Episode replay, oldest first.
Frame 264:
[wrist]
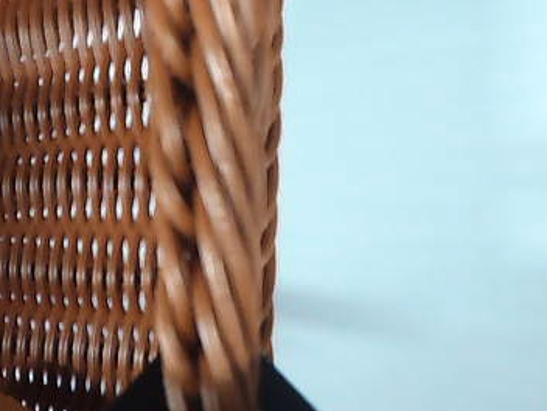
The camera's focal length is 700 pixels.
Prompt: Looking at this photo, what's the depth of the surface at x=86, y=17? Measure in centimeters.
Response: 18.5 cm.

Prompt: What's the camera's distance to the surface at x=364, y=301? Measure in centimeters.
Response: 29.5 cm.

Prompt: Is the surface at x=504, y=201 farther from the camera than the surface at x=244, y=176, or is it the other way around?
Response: The surface at x=504, y=201.

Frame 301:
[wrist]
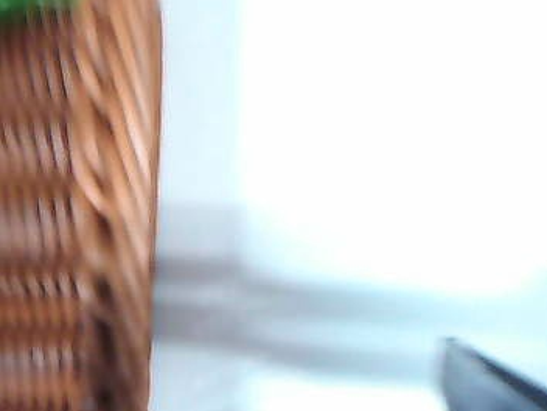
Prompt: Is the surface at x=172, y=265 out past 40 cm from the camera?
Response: No.

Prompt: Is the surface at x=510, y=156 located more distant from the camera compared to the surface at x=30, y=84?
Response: No.

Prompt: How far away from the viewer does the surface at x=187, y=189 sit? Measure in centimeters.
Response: 20.8 cm.

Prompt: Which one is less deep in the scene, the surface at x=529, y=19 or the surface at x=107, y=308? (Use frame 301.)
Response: The surface at x=107, y=308.

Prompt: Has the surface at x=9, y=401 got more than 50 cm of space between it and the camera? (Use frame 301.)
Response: No.

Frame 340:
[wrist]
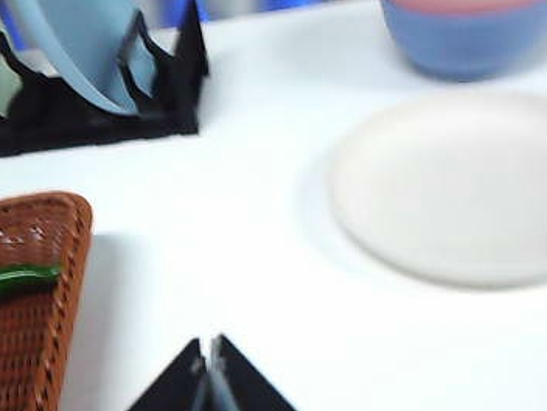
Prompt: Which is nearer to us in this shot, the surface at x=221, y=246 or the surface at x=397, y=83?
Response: The surface at x=221, y=246.

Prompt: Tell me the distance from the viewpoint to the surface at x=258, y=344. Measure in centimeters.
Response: 42.5 cm.

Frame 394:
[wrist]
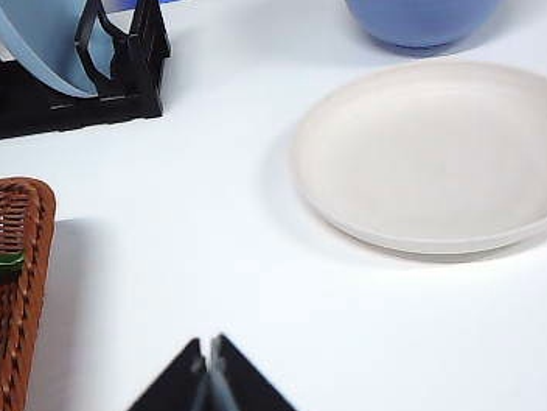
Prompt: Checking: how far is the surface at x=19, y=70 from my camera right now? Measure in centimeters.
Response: 66.4 cm.

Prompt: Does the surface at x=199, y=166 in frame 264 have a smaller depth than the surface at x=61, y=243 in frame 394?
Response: Yes.

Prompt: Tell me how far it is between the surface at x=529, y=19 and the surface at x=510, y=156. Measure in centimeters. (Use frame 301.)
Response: 3.4 cm.

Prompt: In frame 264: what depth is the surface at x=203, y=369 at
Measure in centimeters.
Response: 9.5 cm.

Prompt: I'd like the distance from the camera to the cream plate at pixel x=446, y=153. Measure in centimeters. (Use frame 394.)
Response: 51.0 cm.

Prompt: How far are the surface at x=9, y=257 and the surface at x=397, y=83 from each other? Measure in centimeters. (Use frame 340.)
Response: 36.4 cm.

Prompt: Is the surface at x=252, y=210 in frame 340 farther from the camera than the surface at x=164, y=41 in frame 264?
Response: Yes.

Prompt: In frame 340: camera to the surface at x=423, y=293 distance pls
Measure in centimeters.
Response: 44.0 cm.

